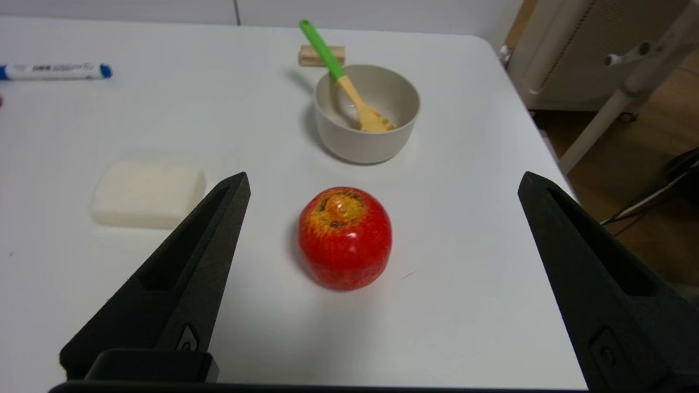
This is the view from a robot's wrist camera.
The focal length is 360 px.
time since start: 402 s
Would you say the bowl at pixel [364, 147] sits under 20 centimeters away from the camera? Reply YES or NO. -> NO.
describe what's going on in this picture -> a gripper with two black fingers is over a white table, with a red apple between the fingers and a few other items further back.
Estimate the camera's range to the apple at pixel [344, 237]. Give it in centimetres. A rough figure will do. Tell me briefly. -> Relative to the camera, the apple at pixel [344, 237] sits at a depth of 26 centimeters.
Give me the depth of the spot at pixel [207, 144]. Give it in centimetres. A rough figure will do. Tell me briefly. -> The estimated depth of the spot at pixel [207, 144] from the camera is 39 centimeters.
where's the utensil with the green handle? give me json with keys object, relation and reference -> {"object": "green-handled utensil", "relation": "in", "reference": "bowl"}
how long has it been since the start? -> it's been 402 s since the start.
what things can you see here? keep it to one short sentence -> there's an apple, a bowl, a green-handled utensil, a white block, a marker and a small wooden piece on a white table.
